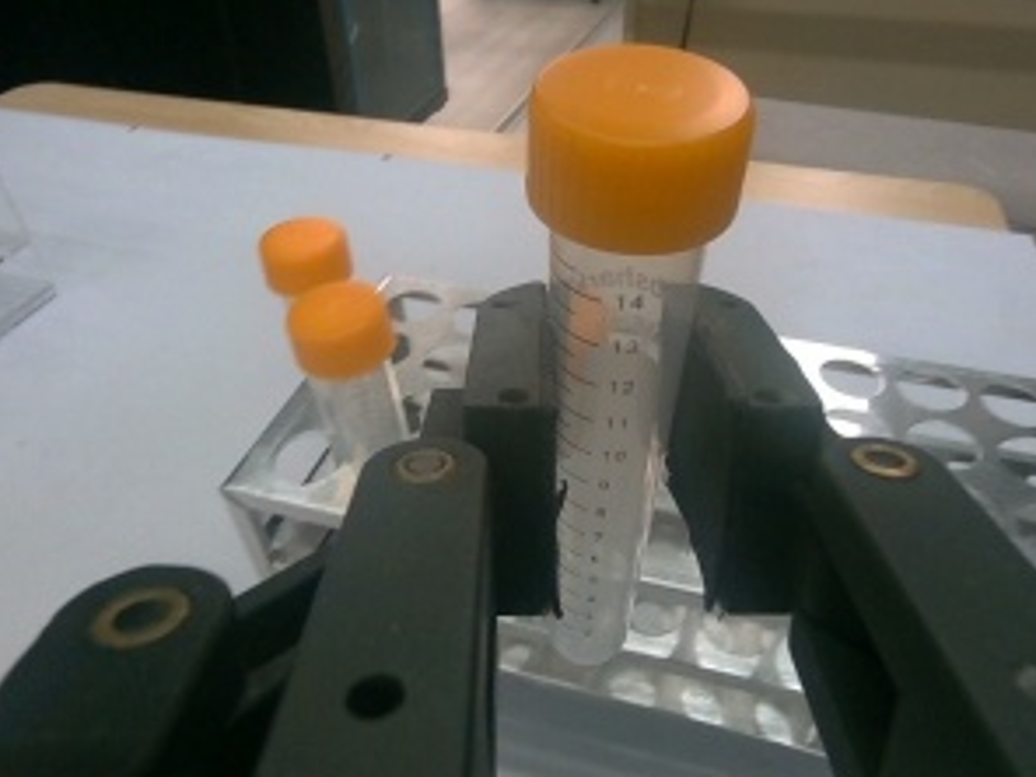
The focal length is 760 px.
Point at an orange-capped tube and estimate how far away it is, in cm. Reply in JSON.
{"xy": [341, 337], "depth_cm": 15.3}
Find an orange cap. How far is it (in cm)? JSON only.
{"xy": [642, 110], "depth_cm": 6.0}
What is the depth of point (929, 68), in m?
1.396
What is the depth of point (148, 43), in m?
1.352
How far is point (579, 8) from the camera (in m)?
3.279
